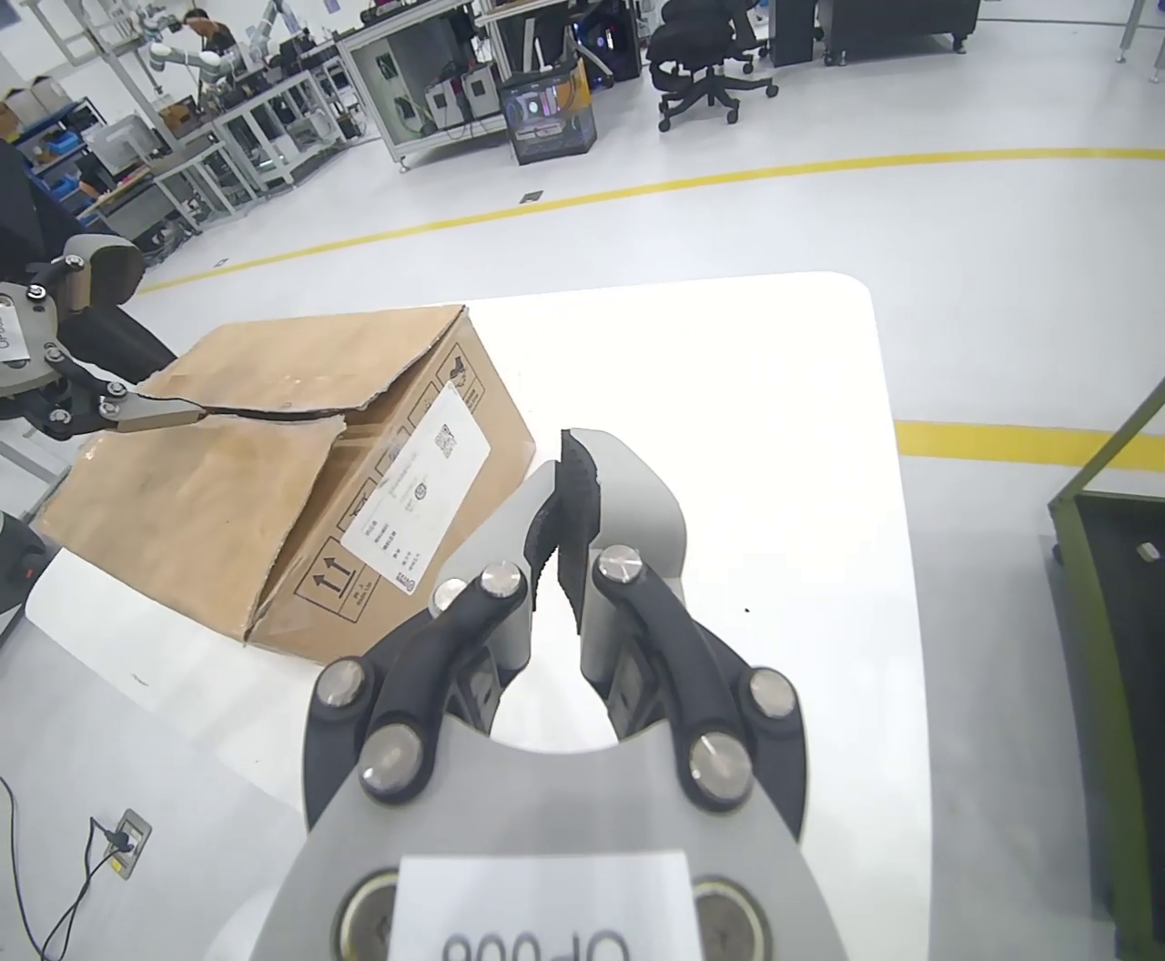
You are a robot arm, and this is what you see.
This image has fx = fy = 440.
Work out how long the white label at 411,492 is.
125mm.
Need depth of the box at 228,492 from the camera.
257mm.
